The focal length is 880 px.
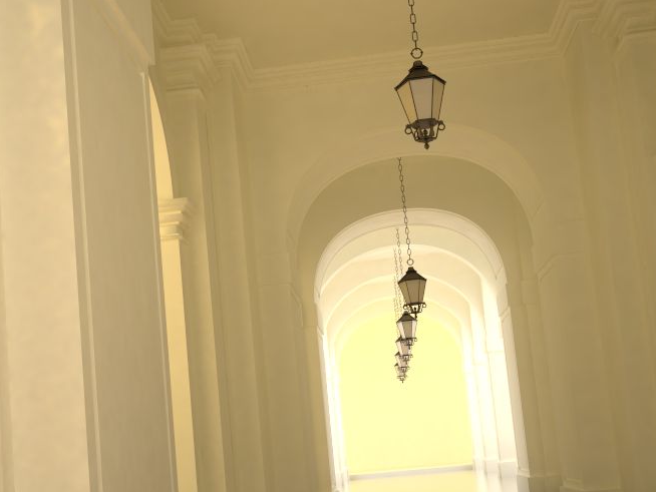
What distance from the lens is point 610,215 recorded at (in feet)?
36.0

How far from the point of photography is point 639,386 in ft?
34.4

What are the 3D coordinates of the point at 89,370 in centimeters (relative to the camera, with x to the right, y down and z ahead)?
(-96, 50, 347)

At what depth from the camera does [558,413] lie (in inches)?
493

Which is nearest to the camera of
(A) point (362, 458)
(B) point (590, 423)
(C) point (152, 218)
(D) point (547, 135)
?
(C) point (152, 218)

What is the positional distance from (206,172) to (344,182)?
633 centimetres

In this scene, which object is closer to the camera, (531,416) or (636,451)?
(636,451)

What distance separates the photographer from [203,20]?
11097 millimetres

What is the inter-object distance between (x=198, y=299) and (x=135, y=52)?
5667mm

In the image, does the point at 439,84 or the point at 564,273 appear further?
the point at 564,273

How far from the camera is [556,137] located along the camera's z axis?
1227 centimetres

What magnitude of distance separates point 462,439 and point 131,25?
113 ft

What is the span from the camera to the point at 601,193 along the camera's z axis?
1105cm

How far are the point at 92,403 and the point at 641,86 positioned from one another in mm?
8739

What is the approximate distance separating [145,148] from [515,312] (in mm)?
12349

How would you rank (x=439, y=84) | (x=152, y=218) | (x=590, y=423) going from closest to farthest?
(x=152, y=218) < (x=439, y=84) < (x=590, y=423)

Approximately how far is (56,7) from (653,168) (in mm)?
8137

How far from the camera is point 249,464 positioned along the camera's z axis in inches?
417

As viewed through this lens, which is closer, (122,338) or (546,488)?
(122,338)

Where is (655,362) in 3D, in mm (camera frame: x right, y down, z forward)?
(3854, 1375, 10328)

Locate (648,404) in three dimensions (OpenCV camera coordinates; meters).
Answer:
(3.83, 1.90, 10.42)

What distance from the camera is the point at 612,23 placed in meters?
10.9

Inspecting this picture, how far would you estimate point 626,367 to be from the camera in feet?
34.6
